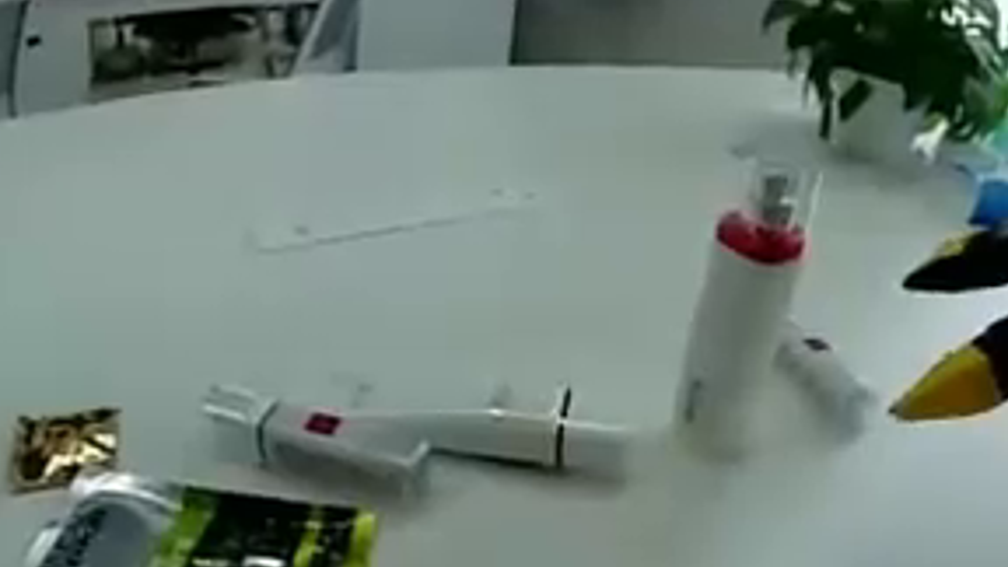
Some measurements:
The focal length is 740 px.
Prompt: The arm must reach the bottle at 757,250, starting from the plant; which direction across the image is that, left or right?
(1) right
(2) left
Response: 2

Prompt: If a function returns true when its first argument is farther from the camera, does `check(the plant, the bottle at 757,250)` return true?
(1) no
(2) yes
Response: 2

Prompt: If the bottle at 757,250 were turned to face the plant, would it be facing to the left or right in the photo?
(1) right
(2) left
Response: 1

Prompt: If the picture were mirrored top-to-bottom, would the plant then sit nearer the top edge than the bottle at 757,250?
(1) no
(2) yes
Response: 1

